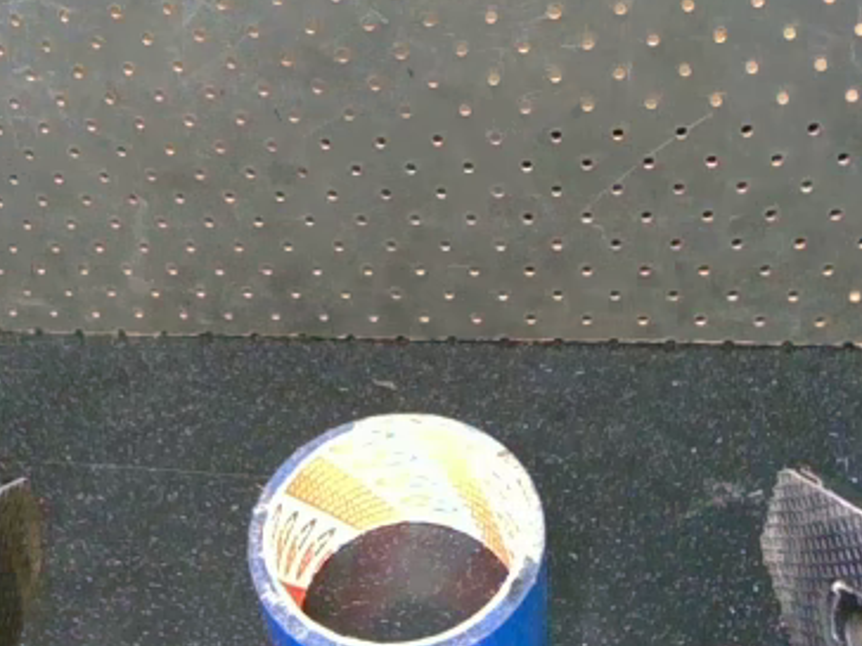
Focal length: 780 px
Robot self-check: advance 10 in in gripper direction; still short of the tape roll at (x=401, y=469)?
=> no
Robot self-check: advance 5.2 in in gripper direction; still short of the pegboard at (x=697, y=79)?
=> yes
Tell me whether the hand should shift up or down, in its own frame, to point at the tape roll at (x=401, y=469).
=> It's down in the gripper's frame.
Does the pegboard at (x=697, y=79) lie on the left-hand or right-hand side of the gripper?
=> From what I can see, right.
